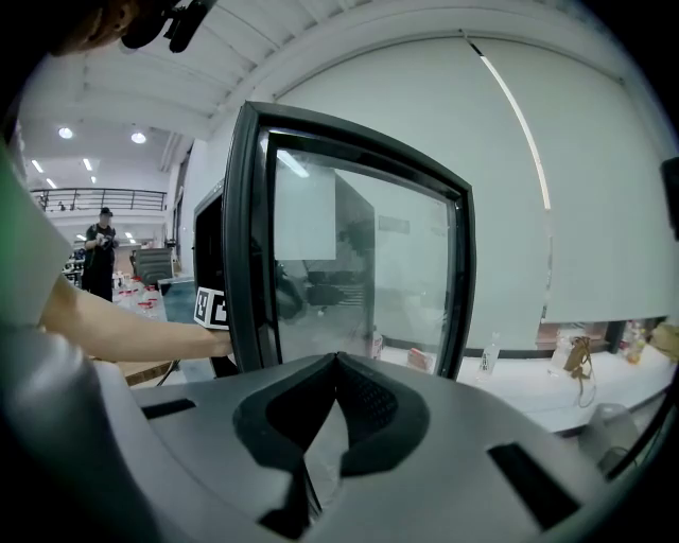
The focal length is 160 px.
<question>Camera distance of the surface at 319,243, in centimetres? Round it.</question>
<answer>Approximately 16 cm.</answer>
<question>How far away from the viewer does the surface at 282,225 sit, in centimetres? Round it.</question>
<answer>The depth is 14 cm.</answer>
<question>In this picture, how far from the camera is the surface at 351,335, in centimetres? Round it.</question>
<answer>Maybe 19 cm.</answer>
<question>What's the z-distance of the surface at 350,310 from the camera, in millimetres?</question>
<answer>Roughly 189 mm from the viewpoint.</answer>
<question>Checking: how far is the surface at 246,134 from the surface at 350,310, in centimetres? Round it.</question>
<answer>Approximately 21 cm.</answer>
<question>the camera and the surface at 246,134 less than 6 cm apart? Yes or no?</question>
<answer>no</answer>
